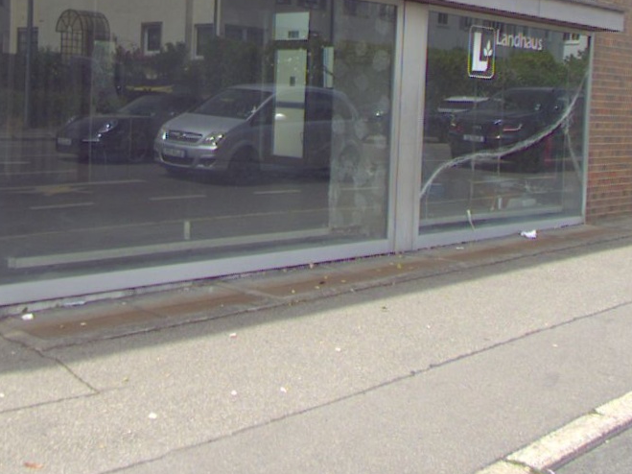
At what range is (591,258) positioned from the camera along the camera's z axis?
975 centimetres

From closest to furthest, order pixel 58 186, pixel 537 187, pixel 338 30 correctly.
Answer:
pixel 338 30, pixel 58 186, pixel 537 187

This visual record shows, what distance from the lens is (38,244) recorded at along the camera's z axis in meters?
7.35

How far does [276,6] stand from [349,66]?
945cm

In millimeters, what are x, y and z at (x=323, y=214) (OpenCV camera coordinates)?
(66, -230, 10426)

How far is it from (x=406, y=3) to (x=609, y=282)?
2816mm

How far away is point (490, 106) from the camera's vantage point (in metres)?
15.6

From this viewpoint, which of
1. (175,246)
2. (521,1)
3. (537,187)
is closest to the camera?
(175,246)

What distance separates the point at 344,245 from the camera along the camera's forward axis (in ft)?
28.1

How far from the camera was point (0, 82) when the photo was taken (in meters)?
14.1

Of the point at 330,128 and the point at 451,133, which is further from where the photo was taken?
the point at 451,133

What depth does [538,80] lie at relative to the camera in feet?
51.3

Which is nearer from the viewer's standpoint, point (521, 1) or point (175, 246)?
point (175, 246)

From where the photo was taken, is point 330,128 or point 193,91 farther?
point 193,91

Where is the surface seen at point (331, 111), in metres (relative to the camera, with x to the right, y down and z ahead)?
(0.12, -1.02, 8.24)

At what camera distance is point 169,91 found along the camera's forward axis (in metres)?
20.0

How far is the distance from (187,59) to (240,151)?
2344 mm

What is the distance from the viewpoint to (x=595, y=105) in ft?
39.4

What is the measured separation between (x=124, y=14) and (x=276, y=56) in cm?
384

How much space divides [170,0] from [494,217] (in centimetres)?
1111

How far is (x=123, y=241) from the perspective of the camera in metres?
7.77

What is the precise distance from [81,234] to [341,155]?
109 inches

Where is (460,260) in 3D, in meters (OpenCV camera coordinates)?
(1.21, 0.18, 8.83)
